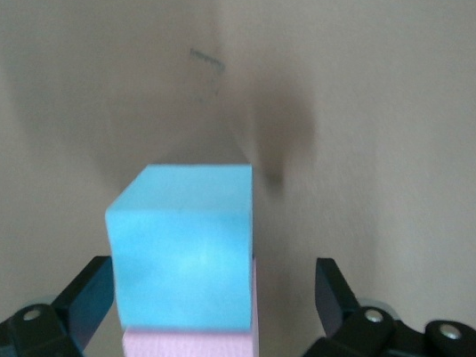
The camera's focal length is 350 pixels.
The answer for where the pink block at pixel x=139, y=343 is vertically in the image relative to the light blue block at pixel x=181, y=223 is down.
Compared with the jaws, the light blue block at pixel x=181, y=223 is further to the left in the image.
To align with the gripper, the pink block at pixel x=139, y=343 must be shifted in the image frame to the right.
